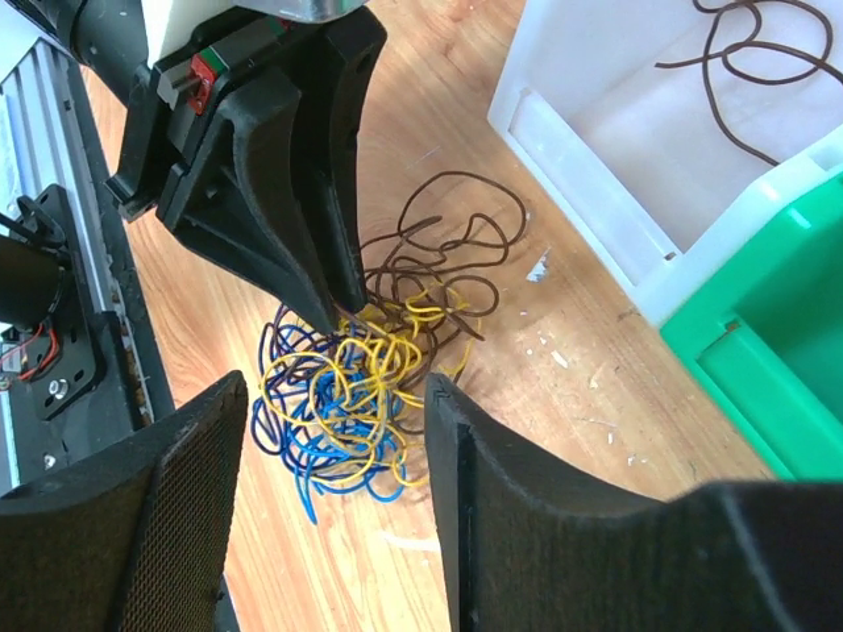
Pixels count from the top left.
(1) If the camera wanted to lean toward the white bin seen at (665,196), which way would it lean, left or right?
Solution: right
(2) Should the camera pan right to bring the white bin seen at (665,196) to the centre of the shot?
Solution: yes
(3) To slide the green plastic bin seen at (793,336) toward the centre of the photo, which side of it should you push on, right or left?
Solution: right
